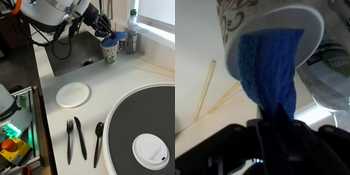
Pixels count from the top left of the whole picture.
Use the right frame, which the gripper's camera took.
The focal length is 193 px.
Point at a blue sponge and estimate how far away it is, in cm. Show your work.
Position in the image: (272, 60)
Edge pixels: (238, 68), (294, 74)
Size in the image = √((294 - 238)² + (74 - 68)²) = 56 px
Physical size ≈ 4.4 cm
Depth = focal length × physical size / size in the image = 193 × 4.4 / 56 = 15.2 cm
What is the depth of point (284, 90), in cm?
15.1
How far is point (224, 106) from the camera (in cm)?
45.8
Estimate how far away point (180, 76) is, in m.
0.339
